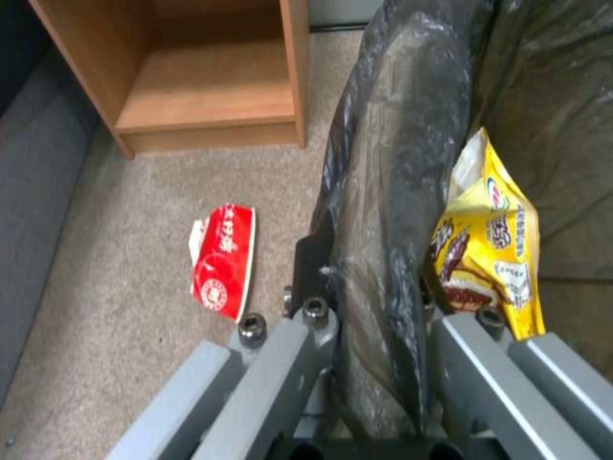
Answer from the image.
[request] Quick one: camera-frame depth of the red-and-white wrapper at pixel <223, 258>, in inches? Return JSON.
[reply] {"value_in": 20.9}
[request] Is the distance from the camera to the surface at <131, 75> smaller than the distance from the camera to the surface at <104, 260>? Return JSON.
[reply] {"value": false}
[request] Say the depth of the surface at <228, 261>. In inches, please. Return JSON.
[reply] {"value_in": 21.0}
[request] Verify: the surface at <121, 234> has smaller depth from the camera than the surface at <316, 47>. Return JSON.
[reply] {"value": true}
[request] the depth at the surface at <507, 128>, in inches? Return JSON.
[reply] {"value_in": 9.1}
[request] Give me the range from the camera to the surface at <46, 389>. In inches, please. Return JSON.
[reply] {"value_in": 20.0}
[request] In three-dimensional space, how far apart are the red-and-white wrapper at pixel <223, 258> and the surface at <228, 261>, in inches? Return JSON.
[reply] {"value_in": 0.4}
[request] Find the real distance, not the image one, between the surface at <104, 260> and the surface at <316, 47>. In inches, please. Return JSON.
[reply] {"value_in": 24.3}
